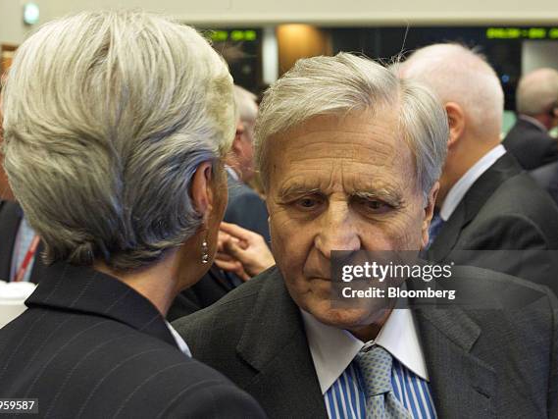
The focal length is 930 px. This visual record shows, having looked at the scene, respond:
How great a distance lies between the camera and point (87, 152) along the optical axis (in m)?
1.41

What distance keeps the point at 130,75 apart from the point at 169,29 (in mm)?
143

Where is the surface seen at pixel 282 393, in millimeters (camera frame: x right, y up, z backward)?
(8, -365, -1835)

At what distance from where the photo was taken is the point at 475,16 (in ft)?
8.62

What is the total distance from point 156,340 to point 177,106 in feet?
1.19

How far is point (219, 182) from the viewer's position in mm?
1606

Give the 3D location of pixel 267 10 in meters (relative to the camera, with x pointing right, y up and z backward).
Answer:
(-0.03, 0.56, -2.59)

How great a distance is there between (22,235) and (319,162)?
8.94 feet

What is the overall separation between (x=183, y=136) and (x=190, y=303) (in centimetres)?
145

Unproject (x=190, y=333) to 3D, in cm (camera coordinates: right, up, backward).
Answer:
(-19, -26, -197)

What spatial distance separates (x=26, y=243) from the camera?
4.19 m

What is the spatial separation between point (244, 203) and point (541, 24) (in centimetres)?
133

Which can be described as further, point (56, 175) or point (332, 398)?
point (332, 398)

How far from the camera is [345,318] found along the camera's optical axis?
1.79 m

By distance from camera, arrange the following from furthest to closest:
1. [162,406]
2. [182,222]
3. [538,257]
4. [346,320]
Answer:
1. [538,257]
2. [346,320]
3. [182,222]
4. [162,406]

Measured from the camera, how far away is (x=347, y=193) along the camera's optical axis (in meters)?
1.80

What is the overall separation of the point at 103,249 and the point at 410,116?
0.72 m

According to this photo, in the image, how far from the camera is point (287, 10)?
266cm

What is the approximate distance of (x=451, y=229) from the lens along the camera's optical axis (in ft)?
10.6

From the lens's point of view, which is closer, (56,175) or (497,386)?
(56,175)

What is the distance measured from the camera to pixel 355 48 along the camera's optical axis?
7.64ft

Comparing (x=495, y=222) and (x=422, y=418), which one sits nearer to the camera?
(x=422, y=418)

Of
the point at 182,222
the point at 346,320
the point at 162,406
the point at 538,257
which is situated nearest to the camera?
the point at 162,406
